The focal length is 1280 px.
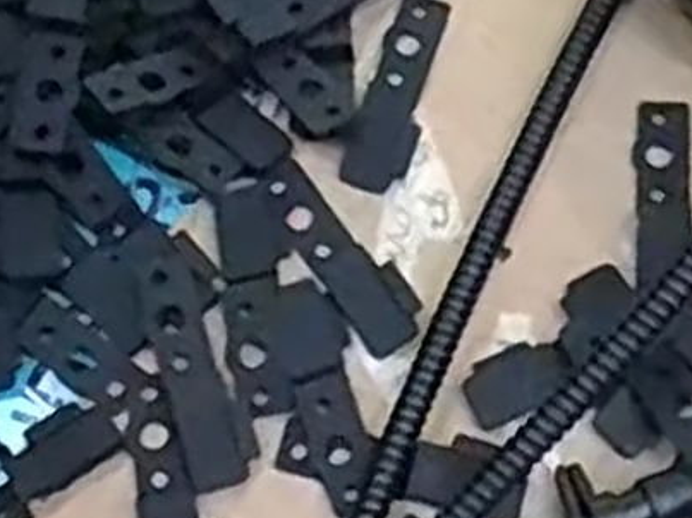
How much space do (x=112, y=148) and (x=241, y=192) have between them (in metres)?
0.03

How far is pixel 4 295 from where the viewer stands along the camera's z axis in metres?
0.29

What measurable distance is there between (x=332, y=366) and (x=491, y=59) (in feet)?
0.28

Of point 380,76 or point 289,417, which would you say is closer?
point 289,417

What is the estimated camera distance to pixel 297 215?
0.968 ft

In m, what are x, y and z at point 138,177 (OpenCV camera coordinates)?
(-0.048, -0.019, 0.300)

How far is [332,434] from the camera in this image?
0.27 metres

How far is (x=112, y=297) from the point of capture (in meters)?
0.29

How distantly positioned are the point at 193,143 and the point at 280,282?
0.129 feet

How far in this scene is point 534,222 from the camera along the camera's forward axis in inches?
11.41

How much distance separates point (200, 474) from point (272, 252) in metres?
0.05

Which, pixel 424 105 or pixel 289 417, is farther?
pixel 424 105

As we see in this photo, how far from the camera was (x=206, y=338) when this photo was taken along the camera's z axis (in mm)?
283

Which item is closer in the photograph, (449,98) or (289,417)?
(289,417)

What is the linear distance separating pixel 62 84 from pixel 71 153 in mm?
15

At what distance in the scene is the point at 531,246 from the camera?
28.8 cm

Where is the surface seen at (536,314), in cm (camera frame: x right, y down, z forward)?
(4.3, 1.2, 28.3)

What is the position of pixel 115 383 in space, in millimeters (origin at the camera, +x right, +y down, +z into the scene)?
(-50, 27, 282)

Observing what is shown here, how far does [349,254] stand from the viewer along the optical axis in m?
0.29

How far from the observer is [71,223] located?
0.29m

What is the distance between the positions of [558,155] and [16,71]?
0.12 m
